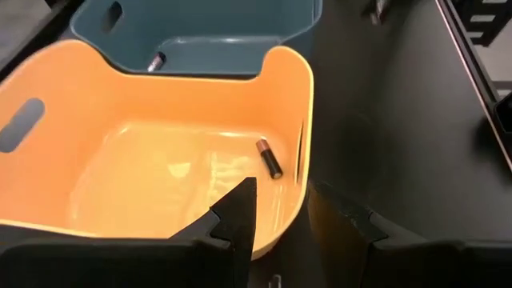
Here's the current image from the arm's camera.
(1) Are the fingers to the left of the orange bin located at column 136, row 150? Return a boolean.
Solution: false
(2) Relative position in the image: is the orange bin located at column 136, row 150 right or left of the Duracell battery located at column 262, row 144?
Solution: left
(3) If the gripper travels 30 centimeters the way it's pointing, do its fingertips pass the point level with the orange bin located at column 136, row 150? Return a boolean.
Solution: true
